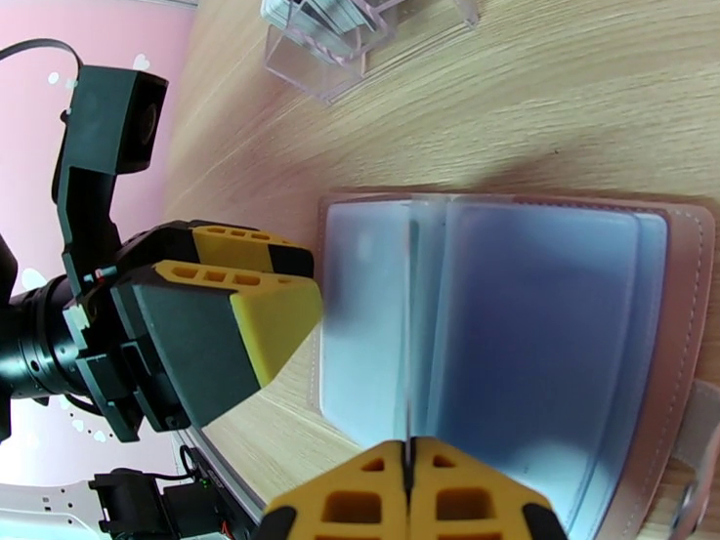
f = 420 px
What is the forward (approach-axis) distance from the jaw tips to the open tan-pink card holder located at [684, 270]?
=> 0.5 in
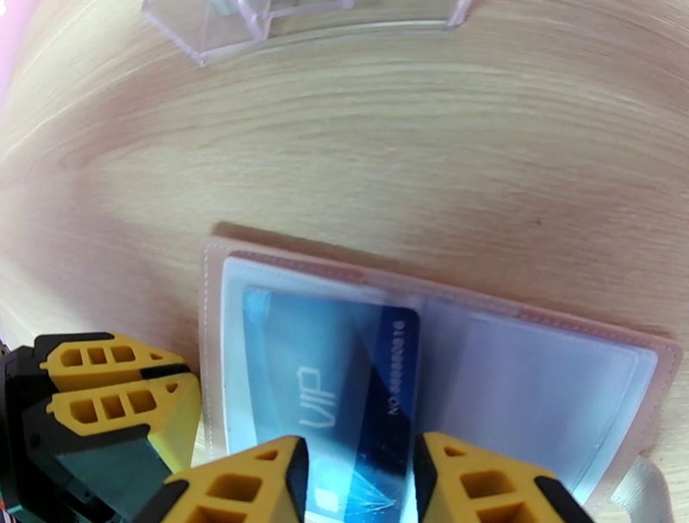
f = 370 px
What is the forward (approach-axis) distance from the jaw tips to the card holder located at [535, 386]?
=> 0.2 in
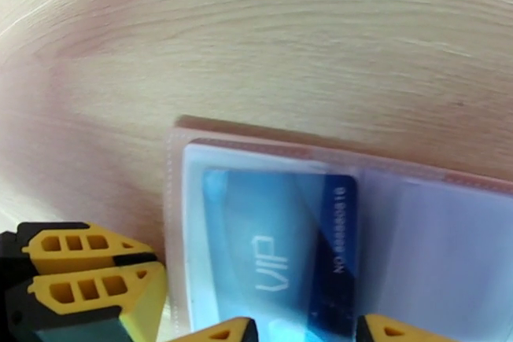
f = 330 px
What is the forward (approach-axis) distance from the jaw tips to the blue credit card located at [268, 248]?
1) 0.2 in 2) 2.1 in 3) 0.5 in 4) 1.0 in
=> 4
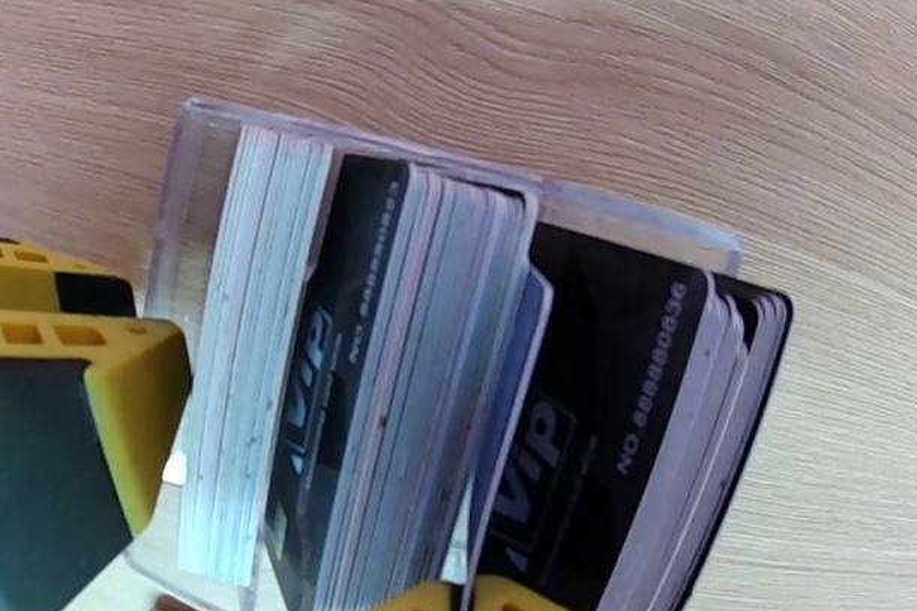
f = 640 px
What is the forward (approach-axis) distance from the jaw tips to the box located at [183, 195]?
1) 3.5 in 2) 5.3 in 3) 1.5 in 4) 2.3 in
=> 1
